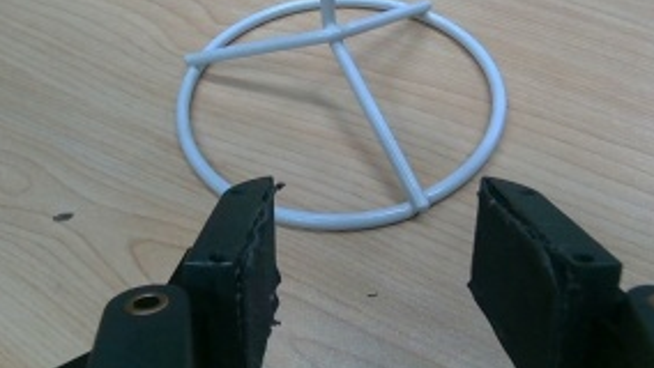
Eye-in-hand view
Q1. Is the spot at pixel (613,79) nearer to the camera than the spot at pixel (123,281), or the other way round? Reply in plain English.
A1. Between the spot at pixel (613,79) and the spot at pixel (123,281), the nearer to the camera turns out to be the spot at pixel (123,281).

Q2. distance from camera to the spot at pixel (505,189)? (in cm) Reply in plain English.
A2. As far as I can tell, the spot at pixel (505,189) is 9.4 centimetres from the camera.

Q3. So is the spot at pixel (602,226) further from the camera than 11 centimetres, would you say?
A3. yes

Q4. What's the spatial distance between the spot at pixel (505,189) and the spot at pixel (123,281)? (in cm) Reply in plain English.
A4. The estimated distance from the spot at pixel (123,281) to the spot at pixel (505,189) is 12.7 centimetres.

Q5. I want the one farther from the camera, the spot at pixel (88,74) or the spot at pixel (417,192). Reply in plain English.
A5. Of the spot at pixel (88,74) and the spot at pixel (417,192), the one sitting further away is the spot at pixel (88,74).

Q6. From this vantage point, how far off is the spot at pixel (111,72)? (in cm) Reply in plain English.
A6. The distance between the lens and the spot at pixel (111,72) is 23.0 centimetres.

